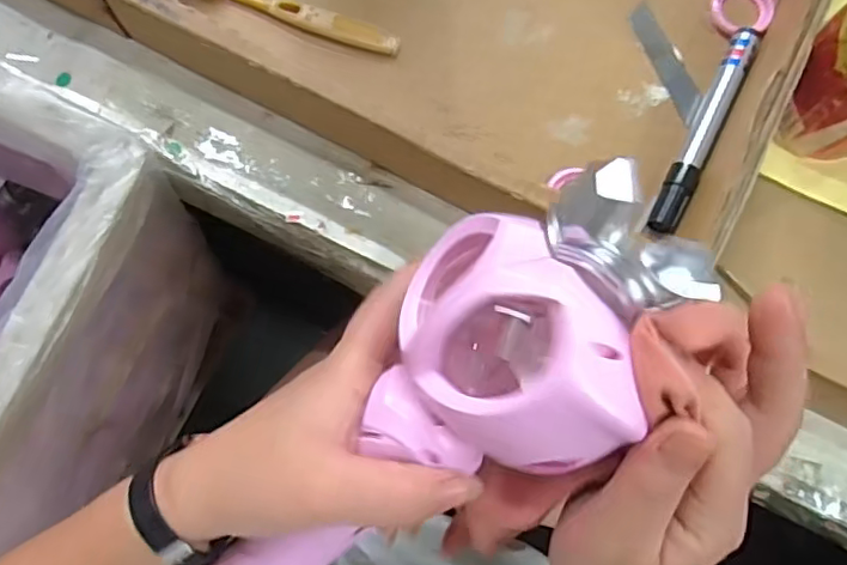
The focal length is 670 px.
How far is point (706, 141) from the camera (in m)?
0.38
